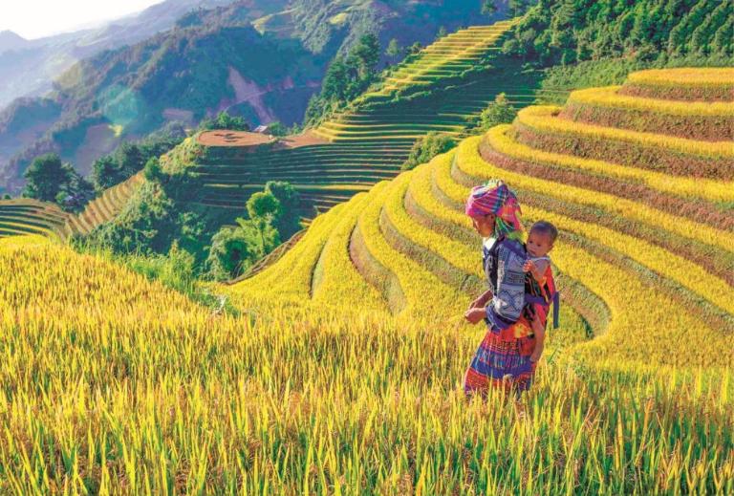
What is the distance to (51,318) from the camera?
5.12m

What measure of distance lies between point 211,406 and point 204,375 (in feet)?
3.11

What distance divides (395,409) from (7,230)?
62.1 meters

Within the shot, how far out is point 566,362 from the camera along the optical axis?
486 centimetres

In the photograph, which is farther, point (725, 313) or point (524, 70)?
point (524, 70)

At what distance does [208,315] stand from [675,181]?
1443 cm

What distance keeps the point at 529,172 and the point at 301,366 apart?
49.6 feet

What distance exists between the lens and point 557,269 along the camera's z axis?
13.6 m

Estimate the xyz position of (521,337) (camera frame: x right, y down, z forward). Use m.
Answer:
(1.08, 0.63, 3.45)

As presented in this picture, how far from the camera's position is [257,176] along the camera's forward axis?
172 feet

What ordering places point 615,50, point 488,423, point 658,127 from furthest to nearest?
point 615,50 → point 658,127 → point 488,423

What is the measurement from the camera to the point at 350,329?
518cm

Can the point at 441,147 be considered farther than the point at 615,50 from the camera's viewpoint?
No

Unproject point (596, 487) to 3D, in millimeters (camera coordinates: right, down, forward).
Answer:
(1146, 1196, 2461)

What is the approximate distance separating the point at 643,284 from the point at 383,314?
928 cm

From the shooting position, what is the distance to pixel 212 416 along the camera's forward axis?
2.88 meters

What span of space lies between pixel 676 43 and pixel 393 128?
2689cm

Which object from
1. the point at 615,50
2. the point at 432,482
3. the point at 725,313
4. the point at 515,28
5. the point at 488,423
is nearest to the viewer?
the point at 432,482

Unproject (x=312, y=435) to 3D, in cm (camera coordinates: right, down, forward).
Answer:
(-31, 106, 281)

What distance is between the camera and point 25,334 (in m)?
4.73

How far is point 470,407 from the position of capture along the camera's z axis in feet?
9.82

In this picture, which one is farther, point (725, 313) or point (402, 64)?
point (402, 64)

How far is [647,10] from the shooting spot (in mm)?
45875
